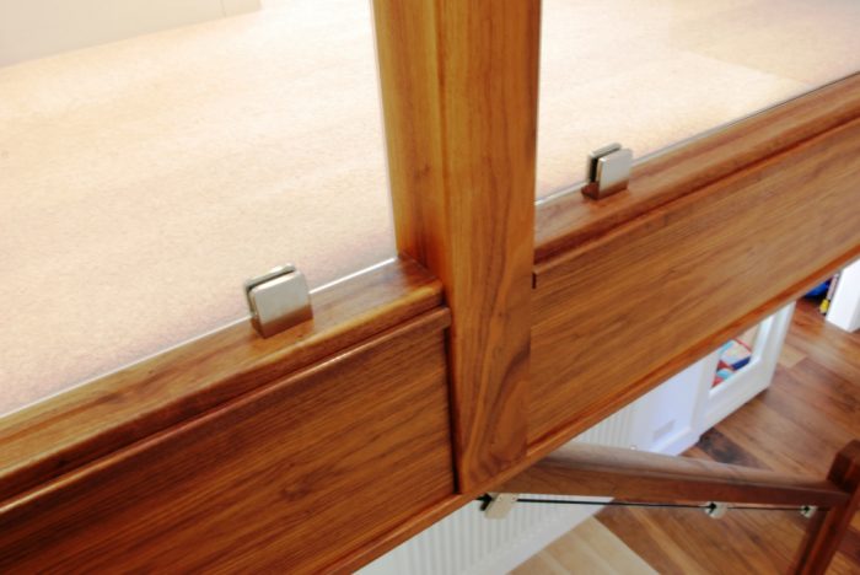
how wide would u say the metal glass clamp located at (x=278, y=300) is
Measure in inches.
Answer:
2.1
